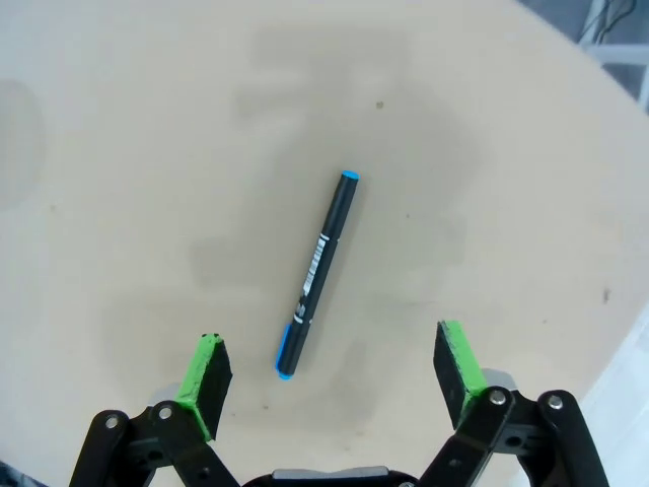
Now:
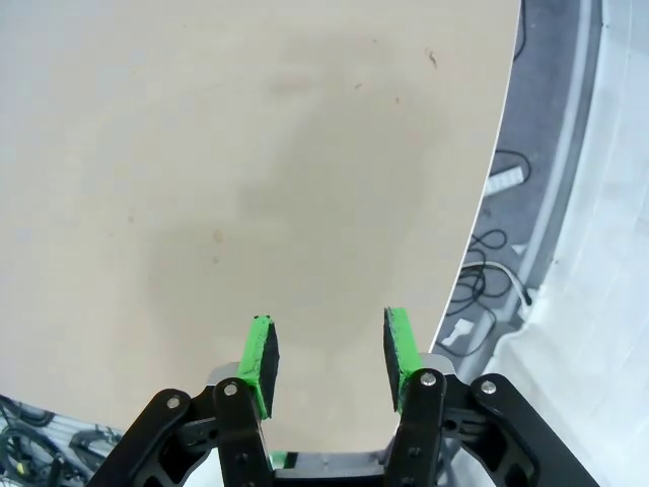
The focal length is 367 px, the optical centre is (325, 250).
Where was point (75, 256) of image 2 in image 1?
hidden
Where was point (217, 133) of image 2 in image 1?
[403, 347]
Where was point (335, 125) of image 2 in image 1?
[511, 350]
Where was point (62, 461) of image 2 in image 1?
out of view
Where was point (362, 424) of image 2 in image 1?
out of view
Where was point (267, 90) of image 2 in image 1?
[470, 314]
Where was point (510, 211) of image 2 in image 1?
hidden
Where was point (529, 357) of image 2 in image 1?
hidden
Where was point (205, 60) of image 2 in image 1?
[421, 268]
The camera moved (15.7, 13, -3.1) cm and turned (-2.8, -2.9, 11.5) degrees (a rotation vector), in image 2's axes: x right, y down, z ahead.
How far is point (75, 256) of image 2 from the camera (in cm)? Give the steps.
Same point in image 1: hidden, so can't triangulate
Depth by eye ≈ 28.8 cm
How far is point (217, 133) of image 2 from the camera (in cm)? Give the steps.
Same point in image 1: (403, 347)
Lens distortion: too large to triangulate
Depth by eye ≈ 26.4 cm
